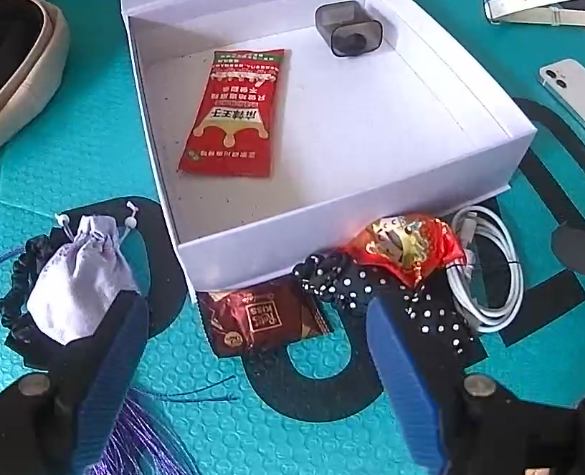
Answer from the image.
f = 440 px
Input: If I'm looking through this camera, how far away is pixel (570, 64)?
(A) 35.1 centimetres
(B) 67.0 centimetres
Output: A
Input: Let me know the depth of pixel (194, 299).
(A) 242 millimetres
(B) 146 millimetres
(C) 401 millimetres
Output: A
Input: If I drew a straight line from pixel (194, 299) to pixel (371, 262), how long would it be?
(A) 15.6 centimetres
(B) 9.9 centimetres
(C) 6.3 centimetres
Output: B
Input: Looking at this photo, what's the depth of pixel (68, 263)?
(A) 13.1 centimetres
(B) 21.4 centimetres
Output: B
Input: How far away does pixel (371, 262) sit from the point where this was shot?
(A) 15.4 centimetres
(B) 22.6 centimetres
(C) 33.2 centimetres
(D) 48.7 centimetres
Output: B
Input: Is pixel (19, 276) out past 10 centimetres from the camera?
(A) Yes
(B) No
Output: A
